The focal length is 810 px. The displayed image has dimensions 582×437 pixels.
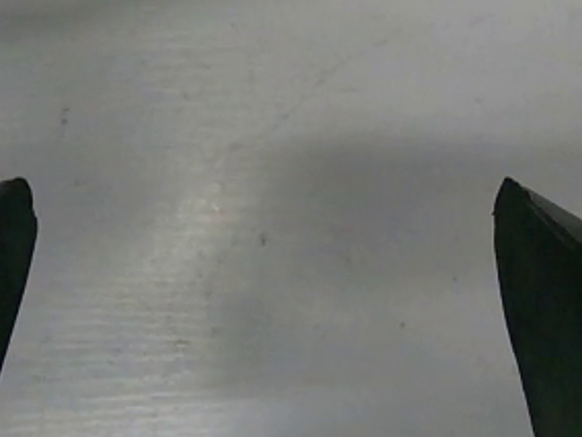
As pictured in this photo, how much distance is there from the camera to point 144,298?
23.7 cm

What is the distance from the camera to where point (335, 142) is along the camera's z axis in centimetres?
23.6

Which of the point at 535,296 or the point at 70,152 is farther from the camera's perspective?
the point at 70,152

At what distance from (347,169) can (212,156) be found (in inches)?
1.59

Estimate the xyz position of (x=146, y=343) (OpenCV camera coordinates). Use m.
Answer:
(-0.041, 0.035, 0.235)

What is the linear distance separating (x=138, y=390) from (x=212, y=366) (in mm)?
22

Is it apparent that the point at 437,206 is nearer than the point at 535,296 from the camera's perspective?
No

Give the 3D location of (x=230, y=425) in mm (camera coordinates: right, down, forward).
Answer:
(-16, 56, 229)

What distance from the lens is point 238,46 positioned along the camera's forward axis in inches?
9.59

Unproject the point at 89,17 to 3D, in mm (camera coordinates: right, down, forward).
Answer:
(-65, -64, 252)

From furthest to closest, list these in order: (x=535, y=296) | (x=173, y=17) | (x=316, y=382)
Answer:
(x=173, y=17)
(x=316, y=382)
(x=535, y=296)

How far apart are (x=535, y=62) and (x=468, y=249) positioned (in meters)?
0.058

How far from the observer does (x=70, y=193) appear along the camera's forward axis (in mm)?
245

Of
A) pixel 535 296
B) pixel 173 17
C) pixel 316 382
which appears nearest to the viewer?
pixel 535 296

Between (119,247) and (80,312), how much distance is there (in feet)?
0.071

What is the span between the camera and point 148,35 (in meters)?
0.248

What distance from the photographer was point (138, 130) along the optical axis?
245mm

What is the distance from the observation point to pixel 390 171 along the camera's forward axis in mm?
232

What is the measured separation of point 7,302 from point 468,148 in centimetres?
13.8

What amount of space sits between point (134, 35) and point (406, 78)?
0.283 ft

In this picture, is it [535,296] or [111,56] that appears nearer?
[535,296]

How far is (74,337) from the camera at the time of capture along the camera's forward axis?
0.239 m

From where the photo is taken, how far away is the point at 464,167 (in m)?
0.230
